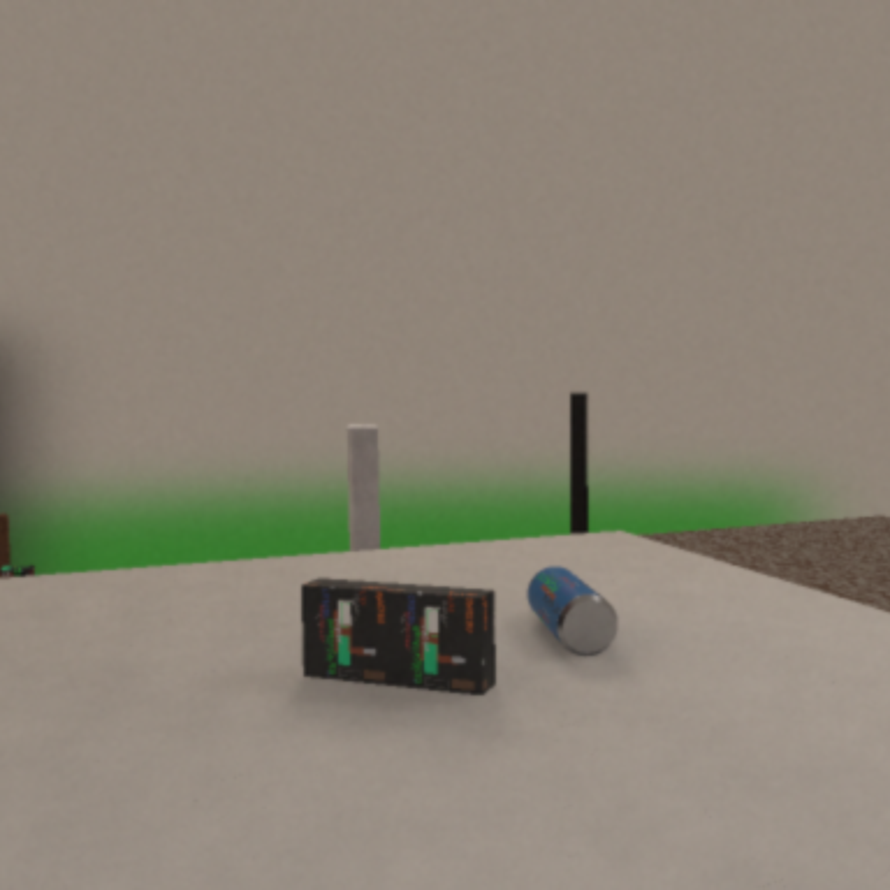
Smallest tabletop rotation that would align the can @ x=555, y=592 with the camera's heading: 7 degrees
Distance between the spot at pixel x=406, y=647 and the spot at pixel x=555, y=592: 17cm
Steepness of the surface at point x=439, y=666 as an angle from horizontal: 90 degrees
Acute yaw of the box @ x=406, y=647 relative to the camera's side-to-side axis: 24 degrees
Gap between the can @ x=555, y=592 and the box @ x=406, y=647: 9cm
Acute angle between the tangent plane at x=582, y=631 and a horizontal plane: 90 degrees
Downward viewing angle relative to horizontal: 4 degrees
